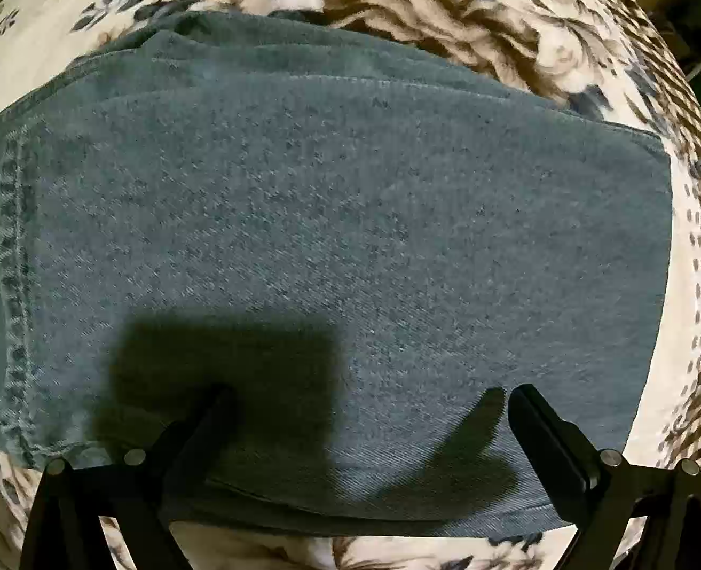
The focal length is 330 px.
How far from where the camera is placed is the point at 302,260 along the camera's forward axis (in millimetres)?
131

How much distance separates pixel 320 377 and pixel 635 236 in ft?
0.616

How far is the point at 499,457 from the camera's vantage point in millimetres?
137

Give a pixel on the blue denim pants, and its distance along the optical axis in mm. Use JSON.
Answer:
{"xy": [347, 228], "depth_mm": 131}

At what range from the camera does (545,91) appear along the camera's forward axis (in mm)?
169

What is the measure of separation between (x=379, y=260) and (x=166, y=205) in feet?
0.321

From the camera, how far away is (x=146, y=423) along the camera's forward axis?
0.131 m

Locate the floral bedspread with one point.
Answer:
(427,4)

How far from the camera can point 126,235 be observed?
12.7cm

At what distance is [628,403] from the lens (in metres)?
0.143

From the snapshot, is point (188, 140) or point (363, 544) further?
point (363, 544)

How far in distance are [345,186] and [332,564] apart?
24.2 centimetres

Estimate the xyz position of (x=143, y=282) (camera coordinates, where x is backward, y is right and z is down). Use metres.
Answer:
(-0.129, -0.095, -0.002)

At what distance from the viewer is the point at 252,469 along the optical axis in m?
0.133

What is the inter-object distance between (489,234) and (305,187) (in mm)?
81

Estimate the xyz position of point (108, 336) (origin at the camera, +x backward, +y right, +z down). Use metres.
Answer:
(-0.129, -0.122, 0.025)

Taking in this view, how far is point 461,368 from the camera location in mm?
136
